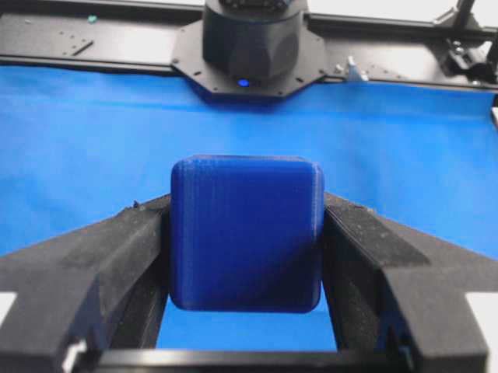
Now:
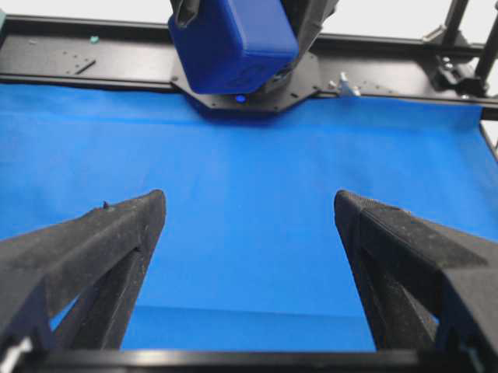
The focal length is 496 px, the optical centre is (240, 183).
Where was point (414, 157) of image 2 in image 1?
[423, 146]
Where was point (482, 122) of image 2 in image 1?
[493, 109]
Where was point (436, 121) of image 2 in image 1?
[446, 108]
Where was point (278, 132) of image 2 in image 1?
[282, 118]
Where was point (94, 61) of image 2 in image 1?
[92, 41]
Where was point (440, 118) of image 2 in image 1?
[451, 105]
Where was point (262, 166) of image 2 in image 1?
[265, 154]
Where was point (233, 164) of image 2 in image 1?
[236, 151]
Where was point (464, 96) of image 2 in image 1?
[475, 82]
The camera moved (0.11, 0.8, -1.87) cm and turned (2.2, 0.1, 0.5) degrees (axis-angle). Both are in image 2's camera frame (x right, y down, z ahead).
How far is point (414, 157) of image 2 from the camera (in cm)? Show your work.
Match in image 1: (423, 146)
Lens distortion: small
Without the rotation = (423, 146) rotated by (-2.2, -0.1, -0.5) degrees = (421, 164)
Parallax in x = 421 - 414 = 7 px, too small to triangulate
Estimated depth ≈ 57.7 cm
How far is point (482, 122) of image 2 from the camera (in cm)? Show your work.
Match in image 1: (493, 109)
Lens distortion: small
Without the rotation = (493, 109) rotated by (-2.2, -0.1, -0.5) degrees = (490, 126)
Parallax in x = 490 - 482 = 8 px, too small to triangulate
Estimated depth ≈ 63.5 cm
